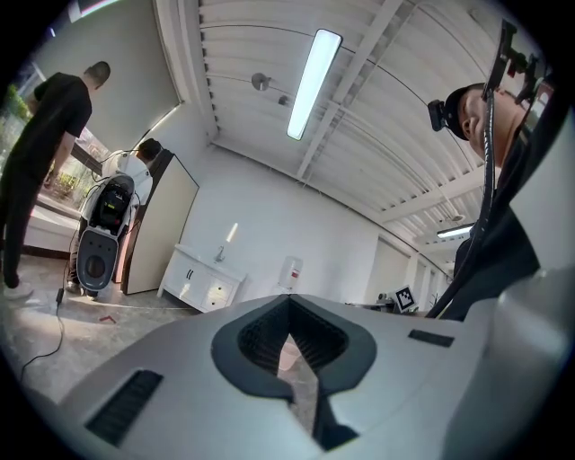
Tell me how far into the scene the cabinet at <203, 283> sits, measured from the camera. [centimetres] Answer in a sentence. The range from the camera to the cabinet at <203, 283> is 153.1 centimetres.
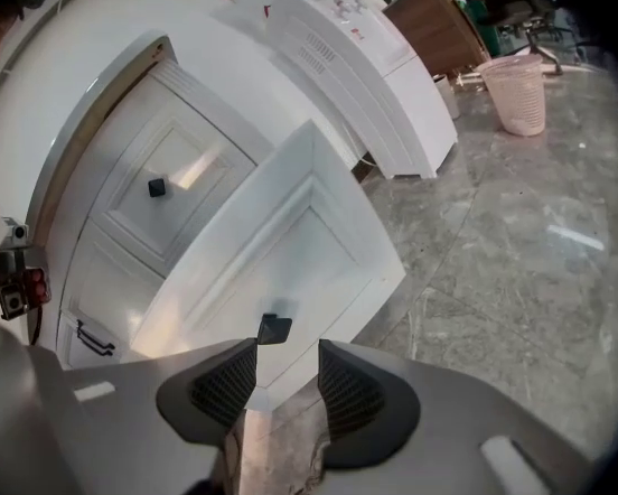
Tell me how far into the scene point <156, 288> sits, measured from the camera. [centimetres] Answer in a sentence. The range from the camera to point <156, 288> is 25.5 centimetres.
